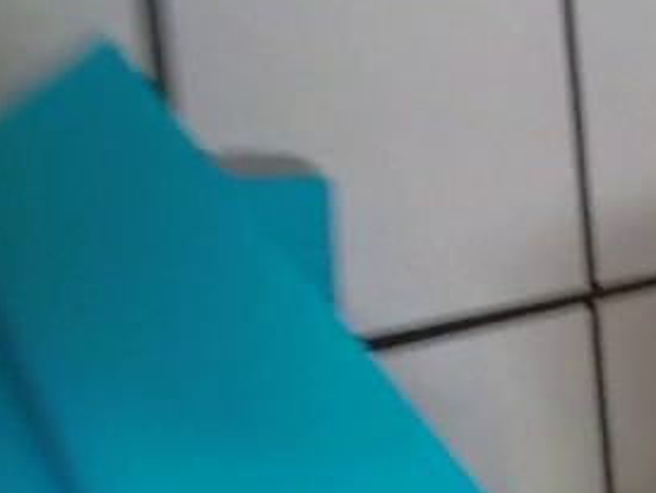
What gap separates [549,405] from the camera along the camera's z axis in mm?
200

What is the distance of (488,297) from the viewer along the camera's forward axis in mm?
189

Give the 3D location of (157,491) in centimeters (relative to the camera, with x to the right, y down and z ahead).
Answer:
(-2.3, 3.4, 13.5)

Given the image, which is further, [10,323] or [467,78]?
[467,78]

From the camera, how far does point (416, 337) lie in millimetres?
178

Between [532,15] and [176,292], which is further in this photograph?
[532,15]

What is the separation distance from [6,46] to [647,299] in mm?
153

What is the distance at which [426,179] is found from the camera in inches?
7.11

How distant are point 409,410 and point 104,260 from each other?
4.7 cm

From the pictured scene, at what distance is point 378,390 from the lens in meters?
0.139

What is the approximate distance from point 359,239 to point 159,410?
2.05 inches

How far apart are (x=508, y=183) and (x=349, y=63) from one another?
45 mm

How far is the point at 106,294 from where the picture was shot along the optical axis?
0.131 m

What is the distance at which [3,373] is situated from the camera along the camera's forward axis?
0.133m

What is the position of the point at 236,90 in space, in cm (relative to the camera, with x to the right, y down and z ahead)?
(-1.4, -2.5, 15.7)

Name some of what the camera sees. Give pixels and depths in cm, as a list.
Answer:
- creased paper (8, 429): 13.3 cm

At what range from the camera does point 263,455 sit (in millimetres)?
136

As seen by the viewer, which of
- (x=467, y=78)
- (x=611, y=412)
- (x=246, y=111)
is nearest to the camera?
(x=246, y=111)
